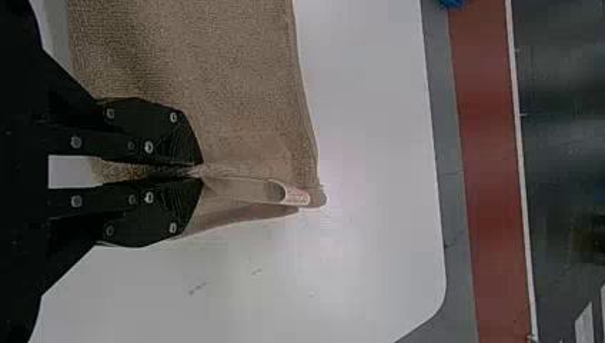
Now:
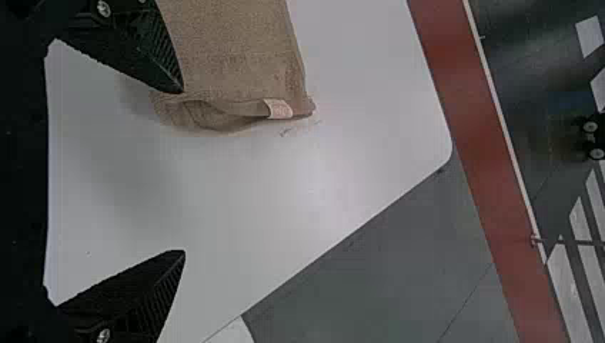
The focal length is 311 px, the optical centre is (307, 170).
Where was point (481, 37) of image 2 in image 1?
[522, 115]
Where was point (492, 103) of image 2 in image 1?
[518, 184]
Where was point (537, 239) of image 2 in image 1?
[534, 340]
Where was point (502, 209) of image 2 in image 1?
[503, 299]
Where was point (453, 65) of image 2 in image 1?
[485, 136]
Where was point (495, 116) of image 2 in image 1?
[518, 198]
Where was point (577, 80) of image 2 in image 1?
out of view
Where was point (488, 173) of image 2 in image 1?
[496, 257]
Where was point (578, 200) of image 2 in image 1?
[589, 307]
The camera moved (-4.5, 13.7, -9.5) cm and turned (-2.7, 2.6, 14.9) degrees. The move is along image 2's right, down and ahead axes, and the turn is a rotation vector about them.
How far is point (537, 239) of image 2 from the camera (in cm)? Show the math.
In image 1: (534, 340)
Lens distortion: small
With the camera's turn undone = (534, 340) rotated by (2.7, -2.6, -14.9) degrees = (541, 258)
Disparity in y = 258 − 239 = 19 px
Pixels from centre = 258 − 170 = 88 px
Depth = (focal length × move down − pixels from centre × move ahead) / disparity = (311 × 13.7 − 88 × (-9.5)) / 19 = (4260.7 − (-836)) / 19 = 5096.7 / 19 = 268.2 cm
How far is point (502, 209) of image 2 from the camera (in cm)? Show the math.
In image 1: (503, 299)
Lens distortion: small
With the camera's turn undone = (503, 299) rotated by (2.7, -2.6, -14.9) degrees = (505, 229)
Disparity in y = 229 − 209 = 20 px
Pixels from centre = 229 − 170 = 59 px
Depth = (focal length × move down − pixels from centre × move ahead) / disparity = (311 × 13.7 − 59 × (-9.5)) / 20 = (4260.7 − (-560.5)) / 20 = 4821.2 / 20 = 241.1 cm
